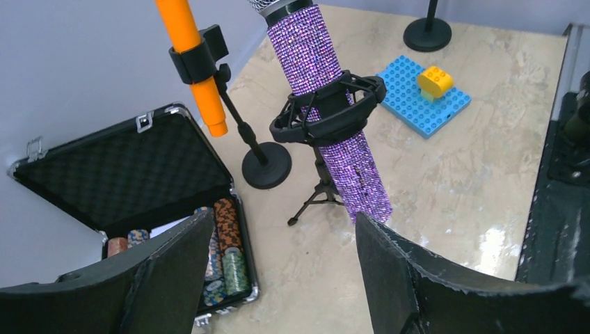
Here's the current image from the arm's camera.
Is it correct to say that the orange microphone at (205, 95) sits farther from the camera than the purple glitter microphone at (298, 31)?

yes

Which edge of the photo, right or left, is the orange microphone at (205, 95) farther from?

right

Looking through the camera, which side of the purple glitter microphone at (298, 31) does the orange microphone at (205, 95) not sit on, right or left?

right

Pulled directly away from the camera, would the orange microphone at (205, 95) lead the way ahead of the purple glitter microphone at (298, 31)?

yes

